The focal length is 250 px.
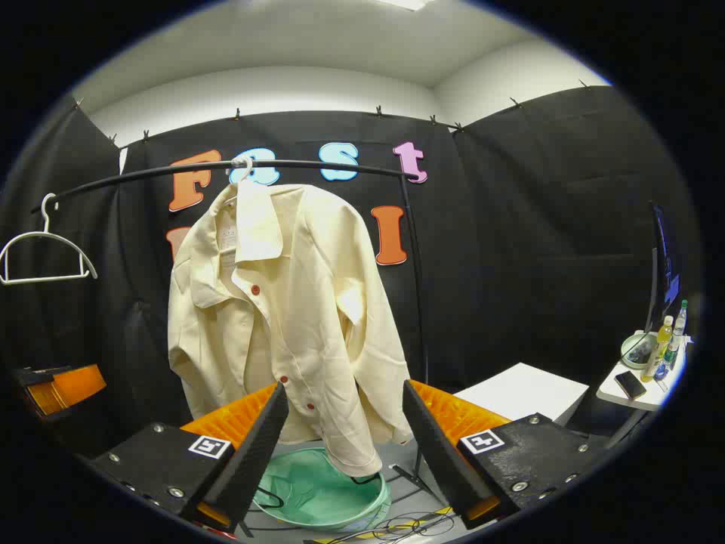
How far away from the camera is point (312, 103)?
109.7cm

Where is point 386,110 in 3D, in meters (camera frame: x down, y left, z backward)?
(-1.214, -0.191, -1.262)

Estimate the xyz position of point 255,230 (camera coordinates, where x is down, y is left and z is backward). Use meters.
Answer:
(-0.074, 0.162, -0.339)

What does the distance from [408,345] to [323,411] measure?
846 mm

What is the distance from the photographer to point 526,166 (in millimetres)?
911

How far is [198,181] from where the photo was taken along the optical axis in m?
0.861

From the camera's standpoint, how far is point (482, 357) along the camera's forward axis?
1264 millimetres

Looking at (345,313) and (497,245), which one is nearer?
(345,313)

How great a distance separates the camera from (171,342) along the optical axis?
31.8cm

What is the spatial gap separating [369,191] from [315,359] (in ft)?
3.131

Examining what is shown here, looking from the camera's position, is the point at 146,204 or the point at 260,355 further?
the point at 146,204

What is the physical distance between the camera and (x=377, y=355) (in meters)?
0.312

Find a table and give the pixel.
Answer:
(617, 392)

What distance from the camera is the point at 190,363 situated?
1.111ft

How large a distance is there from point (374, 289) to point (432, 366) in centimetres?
107.6

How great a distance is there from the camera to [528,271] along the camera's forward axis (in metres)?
1.005

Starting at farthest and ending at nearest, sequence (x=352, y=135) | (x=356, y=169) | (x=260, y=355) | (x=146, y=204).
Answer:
(x=352, y=135), (x=146, y=204), (x=356, y=169), (x=260, y=355)

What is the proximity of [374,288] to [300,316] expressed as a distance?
124mm
